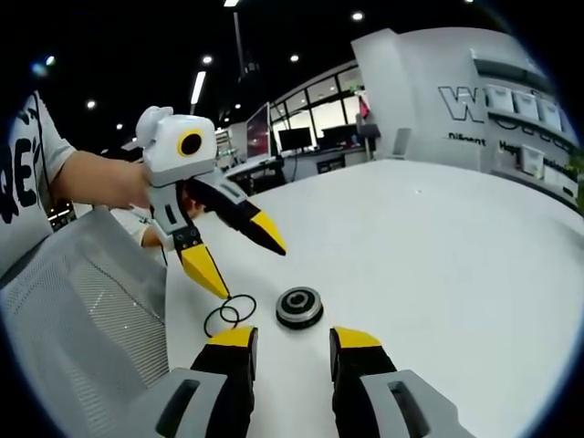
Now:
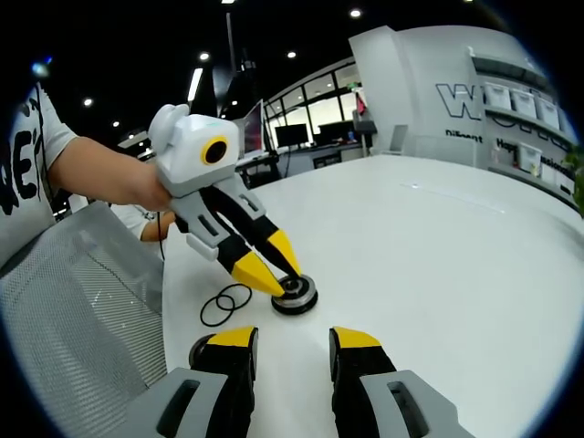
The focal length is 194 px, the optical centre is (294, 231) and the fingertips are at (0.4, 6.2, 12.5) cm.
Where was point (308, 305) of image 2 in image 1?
[314, 319]
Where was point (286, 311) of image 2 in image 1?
[292, 325]
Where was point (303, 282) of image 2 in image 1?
[308, 296]
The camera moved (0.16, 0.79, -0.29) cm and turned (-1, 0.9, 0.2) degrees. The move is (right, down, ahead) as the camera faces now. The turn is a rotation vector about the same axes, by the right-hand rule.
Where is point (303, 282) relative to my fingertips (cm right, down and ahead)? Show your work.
Same point in image 1: (308, 296)
Lens distortion: small
With the camera's turn undone = (308, 296) rotated by (1, -0.9, -0.2) degrees = (305, 292)
Shift in y = 292 - 282 = 10 px
Pixels from centre = 292 - 231 = 61 px
Depth = (focal length · move down - pixels from centre · move ahead) / shift = (194 · 0.79 - 61 · (-0.29)) / 10 = (153.26 - (-17.69)) / 10 = 170.95 / 10 = 17.1 cm
Right of the camera = (x - centre x) · depth / focal length = (303 - 294) · 17.1 / 194 = 0.8 cm
Down from the camera = (y - centre y) · depth / focal length = (282 - 231) · 17.1 / 194 = 4.5 cm
Offset = (right, down, depth) - fingertips = (0.8, 4.5, 17.1) - (0.4, 6.2, 12.5) = (0.4, -1.7, 4.6) cm
Between the fingers? no
